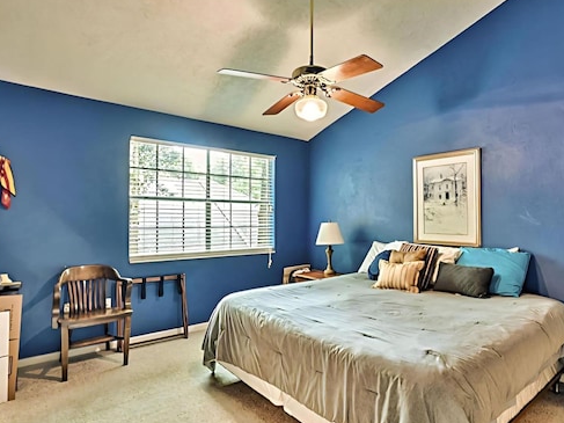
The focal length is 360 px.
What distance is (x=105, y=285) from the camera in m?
3.70

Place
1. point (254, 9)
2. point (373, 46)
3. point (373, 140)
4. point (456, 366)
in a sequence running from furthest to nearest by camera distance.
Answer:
point (373, 140) > point (373, 46) > point (254, 9) > point (456, 366)

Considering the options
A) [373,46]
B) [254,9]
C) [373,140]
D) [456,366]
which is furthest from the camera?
[373,140]

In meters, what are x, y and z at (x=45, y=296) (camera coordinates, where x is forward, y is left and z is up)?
(3.47, 2.18, -0.79)

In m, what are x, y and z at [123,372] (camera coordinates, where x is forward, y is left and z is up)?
(3.19, 1.36, -1.39)

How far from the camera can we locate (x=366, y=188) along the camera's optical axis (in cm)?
445

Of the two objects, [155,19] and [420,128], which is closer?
[155,19]

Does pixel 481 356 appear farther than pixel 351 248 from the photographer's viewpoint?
No

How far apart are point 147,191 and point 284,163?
1.90 m

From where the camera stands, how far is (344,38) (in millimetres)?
3237

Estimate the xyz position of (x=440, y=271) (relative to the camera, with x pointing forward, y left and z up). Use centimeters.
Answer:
(313, -144, -55)

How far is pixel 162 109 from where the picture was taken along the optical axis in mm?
4042

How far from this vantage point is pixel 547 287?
9.35 ft

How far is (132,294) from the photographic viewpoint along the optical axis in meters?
3.94

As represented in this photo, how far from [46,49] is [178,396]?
9.45 feet

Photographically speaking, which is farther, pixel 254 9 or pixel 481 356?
pixel 254 9

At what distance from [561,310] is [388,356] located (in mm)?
1785

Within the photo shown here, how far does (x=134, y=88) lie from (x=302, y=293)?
101 inches

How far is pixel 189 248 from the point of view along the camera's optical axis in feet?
14.2

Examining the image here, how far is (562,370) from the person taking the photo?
253 cm

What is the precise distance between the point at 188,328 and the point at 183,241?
1004mm

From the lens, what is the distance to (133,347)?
3.78 metres

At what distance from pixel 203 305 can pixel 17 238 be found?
195 cm
